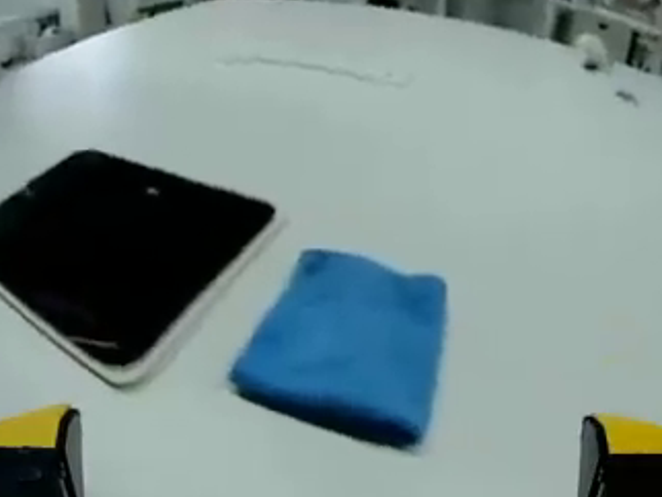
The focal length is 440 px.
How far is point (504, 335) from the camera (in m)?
0.22
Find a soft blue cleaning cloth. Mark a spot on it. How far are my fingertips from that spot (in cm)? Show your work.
Where the fingertips would meet: at (349, 404), depth ≈ 12.8 cm
Soft blue cleaning cloth: at (342, 354), depth ≈ 19.4 cm
Ahead = object depth - fingertip depth = 19.4 - 12.8 = 6.6 cm
Right of the fingertips ≈ 0.2 cm
Down from the fingertips ≈ 0.3 cm
Distance = √(ahead² + right² + down²) = √(6.6² + 0.2² + 0.3²) = 6.6 cm
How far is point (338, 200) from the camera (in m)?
0.32
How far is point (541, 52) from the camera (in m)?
0.79
